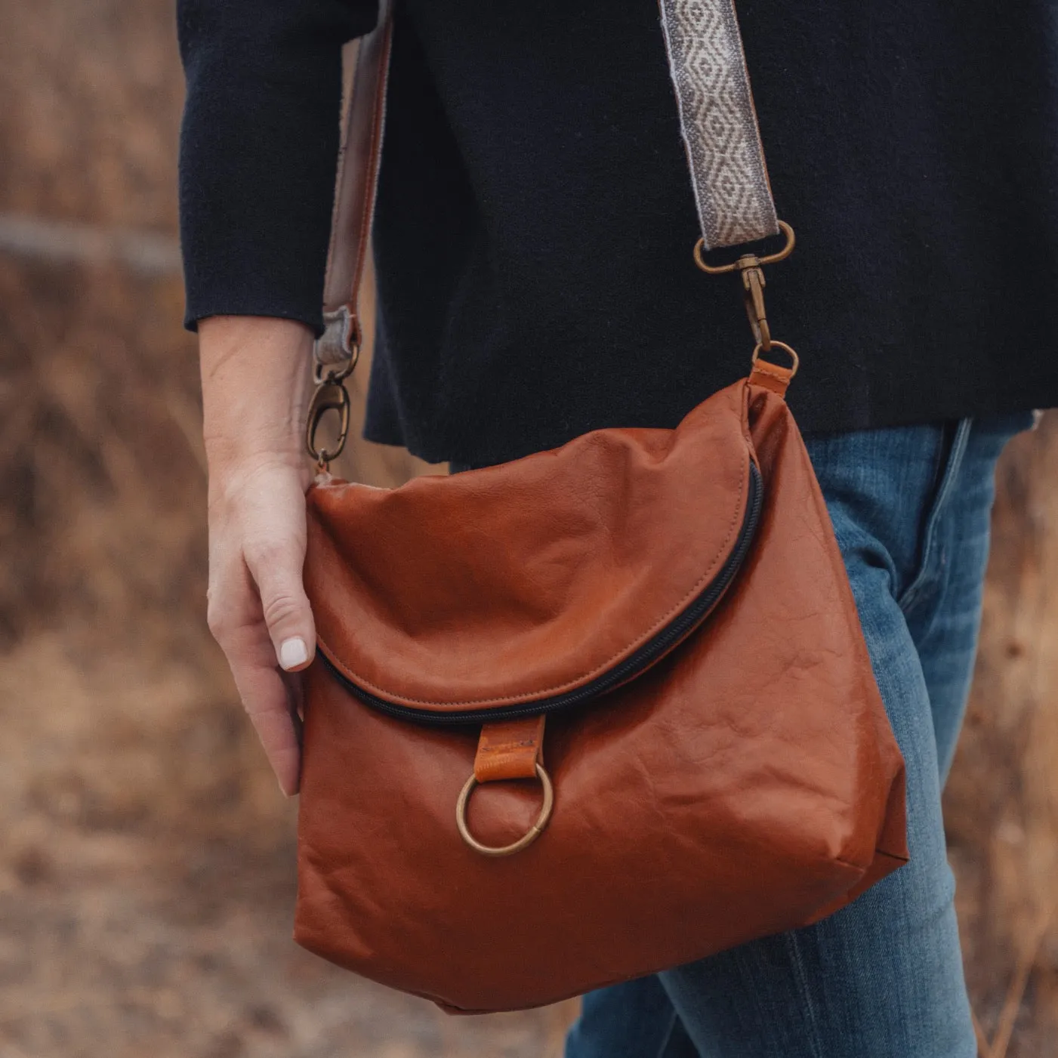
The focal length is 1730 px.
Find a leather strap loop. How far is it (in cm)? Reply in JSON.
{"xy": [510, 749], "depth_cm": 69.4}
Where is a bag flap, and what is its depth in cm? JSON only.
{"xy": [527, 561], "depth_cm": 71.6}
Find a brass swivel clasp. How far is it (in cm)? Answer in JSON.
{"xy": [332, 382], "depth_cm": 80.5}
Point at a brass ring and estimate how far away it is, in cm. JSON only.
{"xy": [524, 837], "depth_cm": 68.2}
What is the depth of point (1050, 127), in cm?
75.1
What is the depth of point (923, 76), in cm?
73.9
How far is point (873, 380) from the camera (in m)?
0.728
